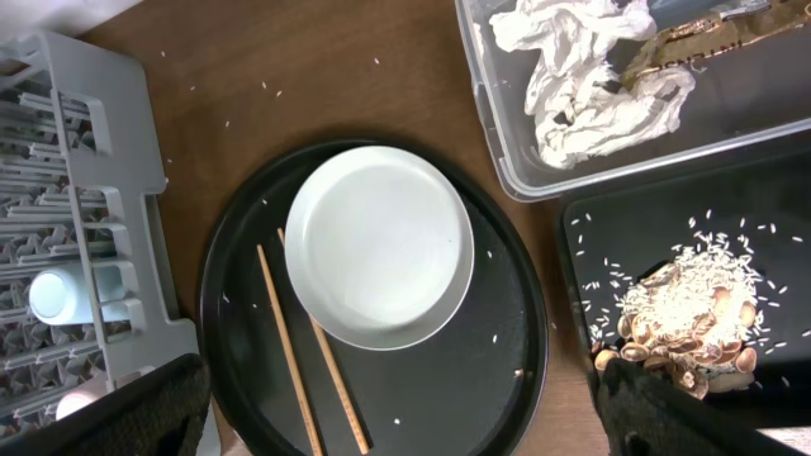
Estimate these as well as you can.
how far in front of the tool tip is the wooden chopstick at (317, 327), along the approach
I need it in cm.
26.4
does the tool need to go right to center on the white plate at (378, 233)
Yes or no?
no
How far off is the white plate from whoever took this picture (cm)?
39.3
Should the end effector go left or right so it's aligned with the wooden chopstick at (317, 327)?
left
